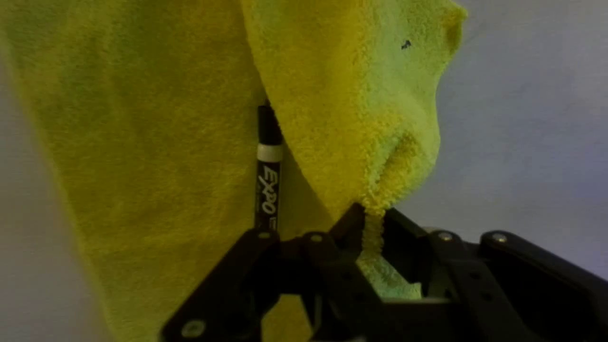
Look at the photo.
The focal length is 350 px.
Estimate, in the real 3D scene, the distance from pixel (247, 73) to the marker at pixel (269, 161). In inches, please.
2.3
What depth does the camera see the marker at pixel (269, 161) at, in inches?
9.0
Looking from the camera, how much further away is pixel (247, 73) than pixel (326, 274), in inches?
4.8
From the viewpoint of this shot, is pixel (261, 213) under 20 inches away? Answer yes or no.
Yes
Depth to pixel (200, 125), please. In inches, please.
9.2
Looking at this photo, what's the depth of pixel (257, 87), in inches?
8.9
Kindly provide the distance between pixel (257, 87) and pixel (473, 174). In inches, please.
6.7
